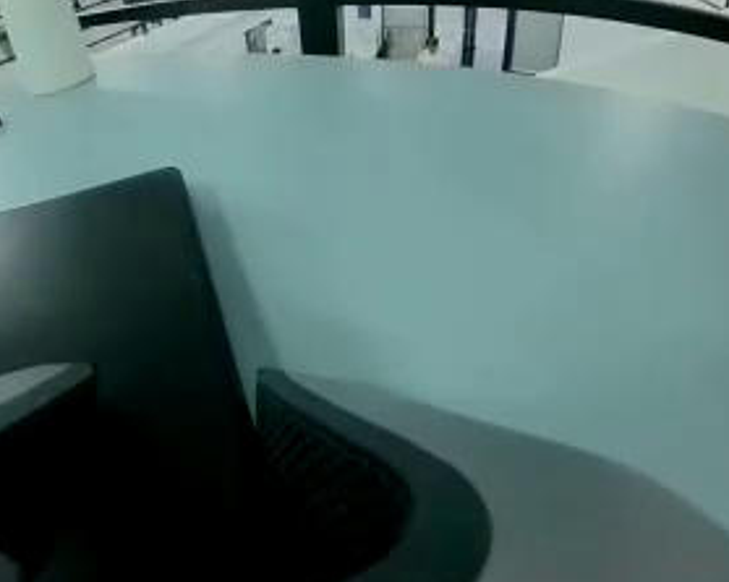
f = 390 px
[request] How far off is the surface at [199, 264] from whoever took this picture?
[reply] 5.0 inches
[request] How far off is the surface at [147, 212] from whoever took this picture?
[reply] 5.2 inches
[request] How far off is the surface at [145, 66] from whoever took this picture?
[reply] 14.4 inches
[request] How far off is the surface at [150, 74] from whoever took this picture?
[reply] 13.6 inches
[request] How far off is the surface at [304, 298] from whoever took this picture?
[reply] 6.3 inches
[request] How far off is the surface at [131, 301] from whoever took this picture?
[reply] 4.5 inches
